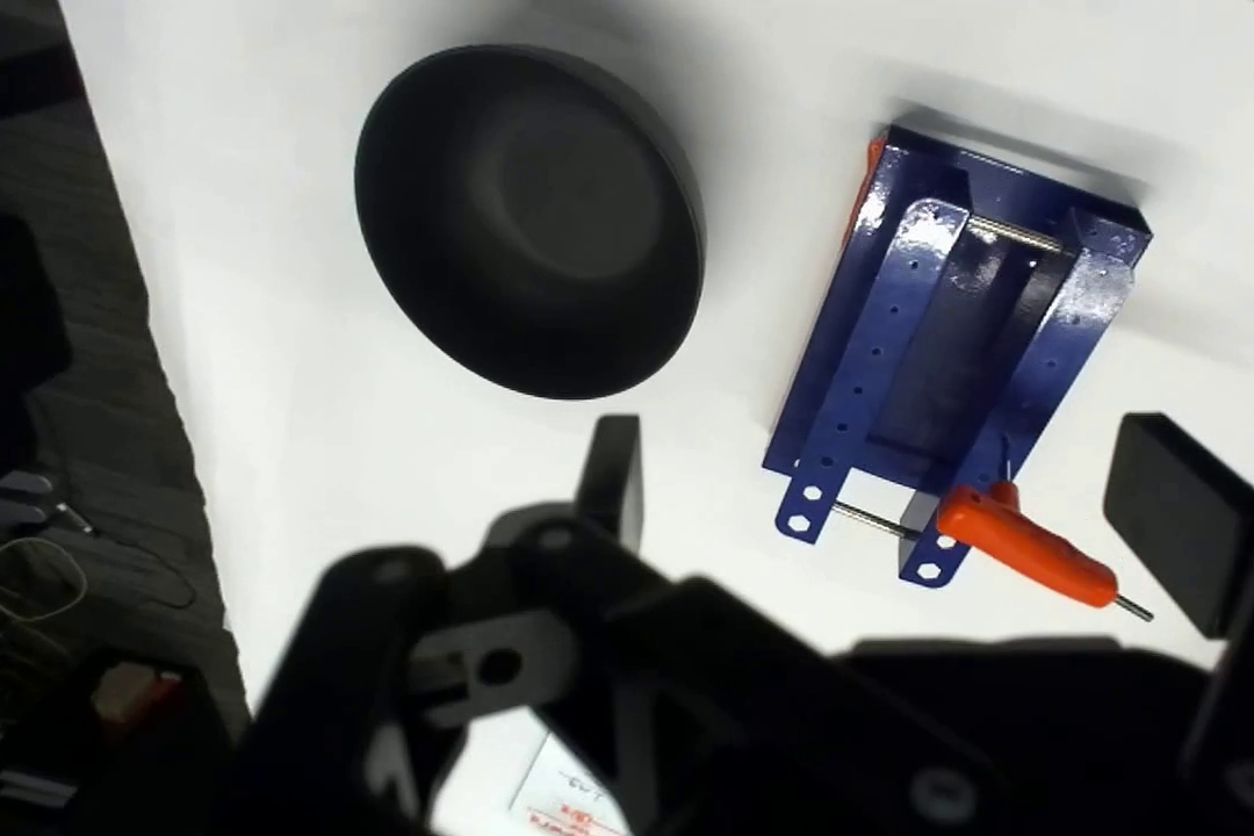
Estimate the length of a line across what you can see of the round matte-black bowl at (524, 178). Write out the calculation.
True size ≈ 16.3 cm
Edges: (360, 222), (699, 222)
Size in pixels = 699 - 360 = 339 px
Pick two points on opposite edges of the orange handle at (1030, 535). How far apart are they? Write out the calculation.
True size ≈ 7.5 cm
Edges: (950, 495), (1114, 578)
Size in pixels = sqrt((1114 - 950)^2 + (578 - 495)^2) = 184 px
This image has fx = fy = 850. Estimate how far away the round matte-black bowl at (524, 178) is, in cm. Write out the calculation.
Distance = focal length * true size / size in pixels = 850 * 16.3 / 339 = 40.9 cm
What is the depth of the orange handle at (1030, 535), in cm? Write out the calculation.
Distance = focal length * true size / size in pixels = 850 * 7.5 / 184 = 34.6 cm
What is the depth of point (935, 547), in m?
0.421
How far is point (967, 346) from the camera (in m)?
0.443
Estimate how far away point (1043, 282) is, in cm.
38.6
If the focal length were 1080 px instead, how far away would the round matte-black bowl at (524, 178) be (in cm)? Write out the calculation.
Distance = focal length * true size / size in pixels = 1080 * 16.3 / 339 = 51.9 cm
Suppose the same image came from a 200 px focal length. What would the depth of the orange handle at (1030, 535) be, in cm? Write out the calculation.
Distance = focal length * true size / size in pixels = 200 * 7.5 / 184 = 8.2 cm
